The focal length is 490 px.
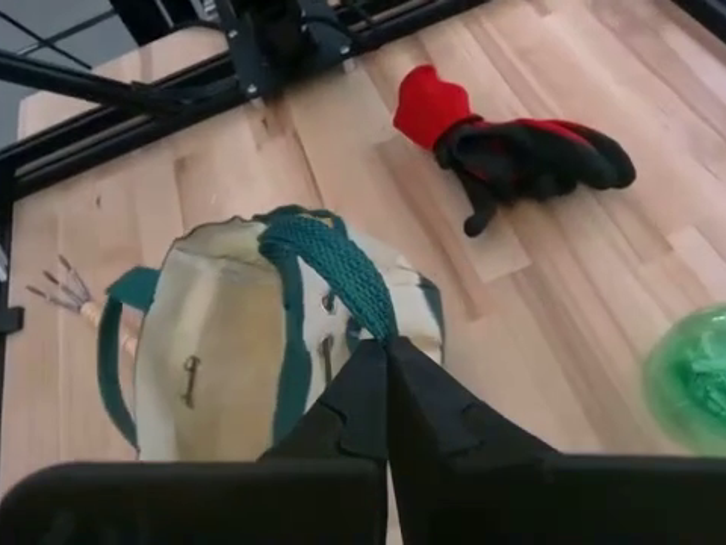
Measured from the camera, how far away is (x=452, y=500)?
0.061m

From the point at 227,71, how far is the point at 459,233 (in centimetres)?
33.5

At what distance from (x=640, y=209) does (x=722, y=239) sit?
57 mm

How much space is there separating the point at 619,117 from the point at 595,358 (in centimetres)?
22.4

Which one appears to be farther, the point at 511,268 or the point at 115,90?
the point at 115,90

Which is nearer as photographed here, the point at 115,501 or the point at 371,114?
the point at 115,501

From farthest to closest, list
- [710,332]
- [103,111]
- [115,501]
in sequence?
1. [103,111]
2. [710,332]
3. [115,501]

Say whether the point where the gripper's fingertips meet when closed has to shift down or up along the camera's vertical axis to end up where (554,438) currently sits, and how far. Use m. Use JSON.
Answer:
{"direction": "down", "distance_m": 0.090}

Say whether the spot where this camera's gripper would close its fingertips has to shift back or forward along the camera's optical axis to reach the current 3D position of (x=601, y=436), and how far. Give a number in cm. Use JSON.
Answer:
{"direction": "forward", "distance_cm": 21.5}

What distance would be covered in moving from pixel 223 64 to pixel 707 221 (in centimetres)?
49.1

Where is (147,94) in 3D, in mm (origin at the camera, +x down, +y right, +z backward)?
(-187, -227, -501)

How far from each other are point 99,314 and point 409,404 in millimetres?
427

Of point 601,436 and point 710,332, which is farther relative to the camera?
point 601,436

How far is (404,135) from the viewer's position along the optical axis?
0.474 meters

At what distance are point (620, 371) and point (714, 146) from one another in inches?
8.36

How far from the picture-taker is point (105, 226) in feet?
1.614

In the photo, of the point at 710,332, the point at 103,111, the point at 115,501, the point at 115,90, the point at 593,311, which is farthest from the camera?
the point at 103,111

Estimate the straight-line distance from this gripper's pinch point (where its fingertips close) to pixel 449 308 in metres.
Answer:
0.282

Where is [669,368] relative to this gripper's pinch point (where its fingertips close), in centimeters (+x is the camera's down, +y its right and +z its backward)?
(4.0, 18.2, -19.8)

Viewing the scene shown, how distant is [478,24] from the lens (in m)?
0.528

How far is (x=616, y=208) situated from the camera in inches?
15.71

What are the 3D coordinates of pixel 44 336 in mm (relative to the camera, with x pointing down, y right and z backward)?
(61, -300, -442)

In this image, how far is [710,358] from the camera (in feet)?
0.906

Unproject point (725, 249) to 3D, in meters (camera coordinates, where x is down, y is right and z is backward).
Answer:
(-0.017, 0.263, -0.369)

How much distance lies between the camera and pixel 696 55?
455 mm

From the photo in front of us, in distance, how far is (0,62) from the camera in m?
0.419

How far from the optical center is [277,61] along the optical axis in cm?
52.0
